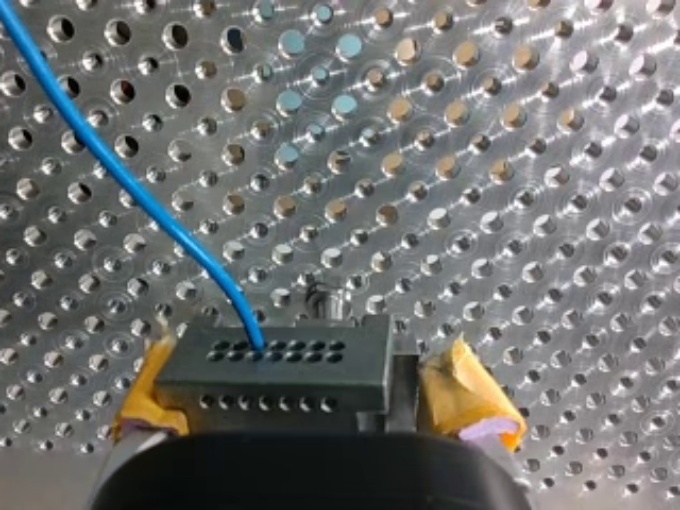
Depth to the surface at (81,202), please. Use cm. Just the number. 25.0
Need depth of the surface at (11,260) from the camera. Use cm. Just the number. 26.2
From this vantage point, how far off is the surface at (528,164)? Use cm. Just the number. 24.5
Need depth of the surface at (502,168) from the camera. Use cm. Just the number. 24.6
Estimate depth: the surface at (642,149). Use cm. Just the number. 24.3
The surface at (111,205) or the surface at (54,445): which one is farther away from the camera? surface at (54,445)
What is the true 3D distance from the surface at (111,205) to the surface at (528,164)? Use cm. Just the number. 16.1
